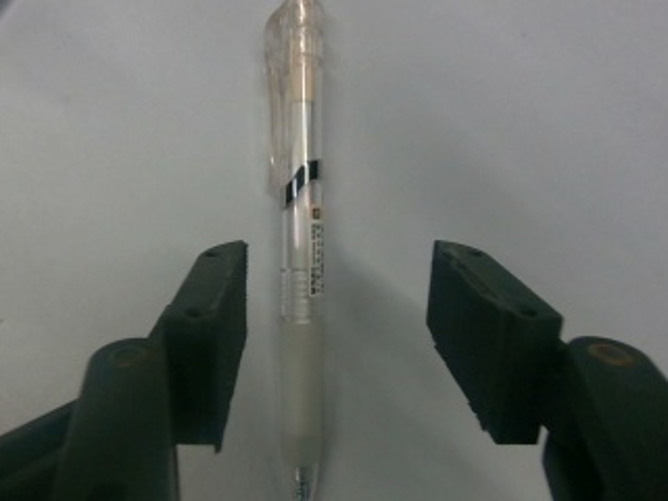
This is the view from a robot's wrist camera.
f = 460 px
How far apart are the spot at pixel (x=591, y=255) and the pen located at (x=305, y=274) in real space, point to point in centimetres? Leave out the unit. 8.8
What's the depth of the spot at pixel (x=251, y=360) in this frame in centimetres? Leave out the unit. 13.2
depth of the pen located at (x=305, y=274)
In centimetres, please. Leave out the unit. 12.9
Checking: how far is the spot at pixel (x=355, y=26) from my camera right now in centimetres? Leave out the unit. 13.3
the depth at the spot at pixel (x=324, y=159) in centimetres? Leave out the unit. 13.3
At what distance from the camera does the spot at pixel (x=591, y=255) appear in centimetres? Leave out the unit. 14.4
